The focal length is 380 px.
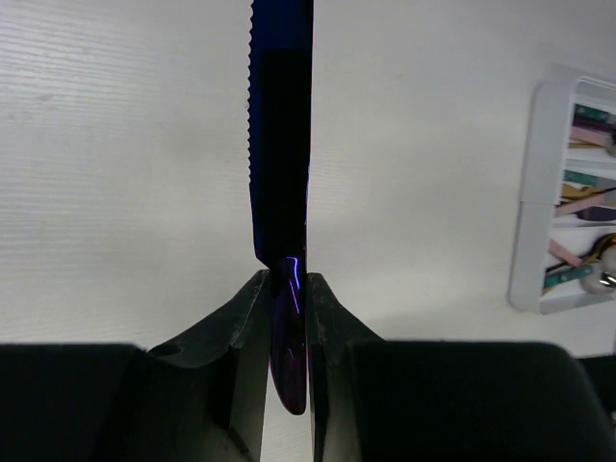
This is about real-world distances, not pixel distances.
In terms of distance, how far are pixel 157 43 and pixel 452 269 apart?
343 millimetres

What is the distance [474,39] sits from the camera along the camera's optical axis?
362mm

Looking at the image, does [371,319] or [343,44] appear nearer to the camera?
[343,44]

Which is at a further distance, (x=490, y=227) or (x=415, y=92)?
(x=490, y=227)

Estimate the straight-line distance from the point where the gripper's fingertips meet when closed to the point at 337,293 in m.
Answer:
0.200

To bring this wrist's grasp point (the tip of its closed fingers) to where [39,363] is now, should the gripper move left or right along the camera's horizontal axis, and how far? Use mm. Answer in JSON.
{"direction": "left", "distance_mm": 18}

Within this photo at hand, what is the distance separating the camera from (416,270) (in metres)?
0.381

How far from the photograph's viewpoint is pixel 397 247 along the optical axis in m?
0.365

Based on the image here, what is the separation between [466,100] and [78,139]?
0.340 m

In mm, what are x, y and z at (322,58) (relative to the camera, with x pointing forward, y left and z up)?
(297, -15, 142)

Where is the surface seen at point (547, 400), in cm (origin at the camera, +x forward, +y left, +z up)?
(3.1, -2.0, -1.4)

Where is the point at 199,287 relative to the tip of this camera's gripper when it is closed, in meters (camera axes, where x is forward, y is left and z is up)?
(0.137, 0.074, -0.021)

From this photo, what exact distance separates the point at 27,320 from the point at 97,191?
0.312ft

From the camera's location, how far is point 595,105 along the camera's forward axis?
1.474 feet

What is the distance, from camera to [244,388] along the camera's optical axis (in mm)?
76

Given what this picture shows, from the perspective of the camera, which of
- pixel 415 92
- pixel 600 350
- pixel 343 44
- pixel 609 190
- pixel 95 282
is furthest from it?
pixel 600 350

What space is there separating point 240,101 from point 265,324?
0.686 feet

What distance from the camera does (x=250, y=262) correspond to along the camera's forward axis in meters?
0.300

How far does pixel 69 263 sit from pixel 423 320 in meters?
0.329

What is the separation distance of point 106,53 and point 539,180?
425mm

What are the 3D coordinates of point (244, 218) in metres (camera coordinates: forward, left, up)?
(0.292, 0.046, 0.014)

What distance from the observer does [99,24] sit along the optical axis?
0.229 meters

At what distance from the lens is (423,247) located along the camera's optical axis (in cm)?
37.9

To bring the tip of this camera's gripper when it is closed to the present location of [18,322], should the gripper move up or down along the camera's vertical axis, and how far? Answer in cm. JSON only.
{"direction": "down", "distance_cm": 3.8}

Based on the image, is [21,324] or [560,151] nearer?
[21,324]

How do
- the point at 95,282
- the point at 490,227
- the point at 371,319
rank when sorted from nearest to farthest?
the point at 95,282 → the point at 371,319 → the point at 490,227

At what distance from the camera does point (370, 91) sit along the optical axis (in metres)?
0.321
